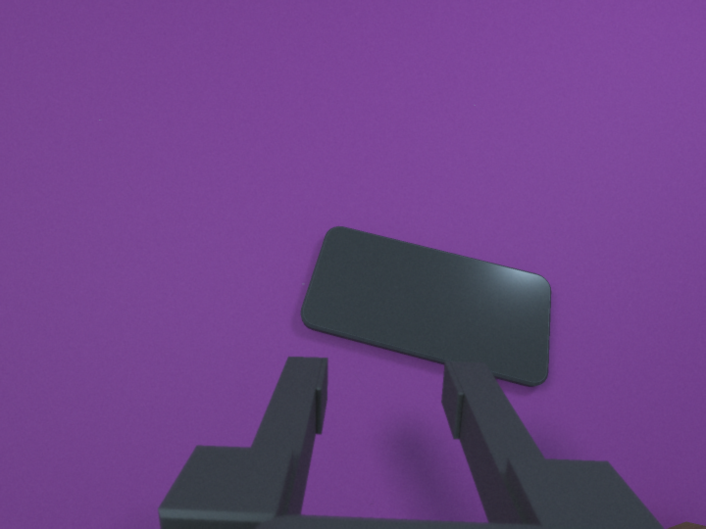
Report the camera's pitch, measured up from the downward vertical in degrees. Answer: 25
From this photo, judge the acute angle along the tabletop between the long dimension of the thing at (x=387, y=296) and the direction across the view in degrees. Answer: 14
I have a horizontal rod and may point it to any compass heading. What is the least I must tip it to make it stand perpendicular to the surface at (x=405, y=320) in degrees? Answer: 90
